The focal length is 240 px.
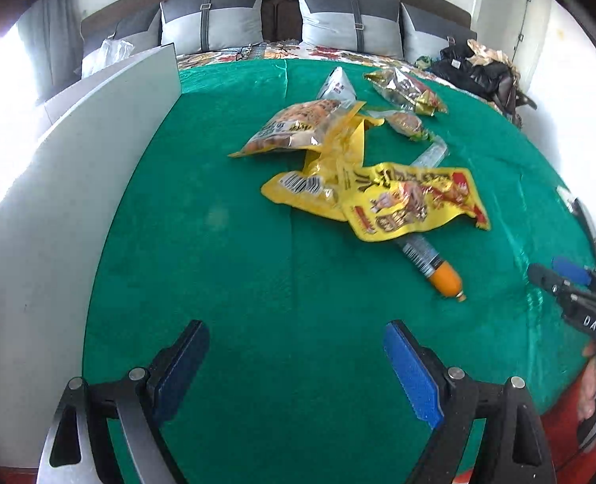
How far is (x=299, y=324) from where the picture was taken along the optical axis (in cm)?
12.7

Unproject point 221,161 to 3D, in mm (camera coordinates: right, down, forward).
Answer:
(-69, -74, 207)

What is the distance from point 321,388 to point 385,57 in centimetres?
141.8

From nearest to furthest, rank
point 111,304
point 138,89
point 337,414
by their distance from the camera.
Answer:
point 337,414 → point 111,304 → point 138,89

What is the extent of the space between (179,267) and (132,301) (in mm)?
40

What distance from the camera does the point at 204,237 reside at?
0.518 ft

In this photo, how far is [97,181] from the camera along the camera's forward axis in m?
0.138

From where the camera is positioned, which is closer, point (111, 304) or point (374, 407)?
point (374, 407)

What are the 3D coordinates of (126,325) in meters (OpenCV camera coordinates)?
(-0.107, 0.051, 0.118)

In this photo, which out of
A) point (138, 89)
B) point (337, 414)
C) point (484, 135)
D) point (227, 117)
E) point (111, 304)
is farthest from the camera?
point (484, 135)

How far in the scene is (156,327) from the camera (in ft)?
0.393

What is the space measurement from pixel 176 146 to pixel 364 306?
0.780 ft

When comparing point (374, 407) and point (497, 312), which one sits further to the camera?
point (497, 312)

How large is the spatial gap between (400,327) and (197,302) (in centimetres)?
11.0

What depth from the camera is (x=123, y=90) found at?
15.5 centimetres

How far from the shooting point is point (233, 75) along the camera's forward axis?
377mm

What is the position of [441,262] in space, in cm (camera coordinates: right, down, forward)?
(9.4, 1.3, 14.0)

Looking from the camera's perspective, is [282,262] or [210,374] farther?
[282,262]

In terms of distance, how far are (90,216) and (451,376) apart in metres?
0.229

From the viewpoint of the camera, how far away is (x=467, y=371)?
0.109 m

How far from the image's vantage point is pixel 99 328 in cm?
11.3

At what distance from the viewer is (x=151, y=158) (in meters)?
0.213

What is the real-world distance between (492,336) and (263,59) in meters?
0.635
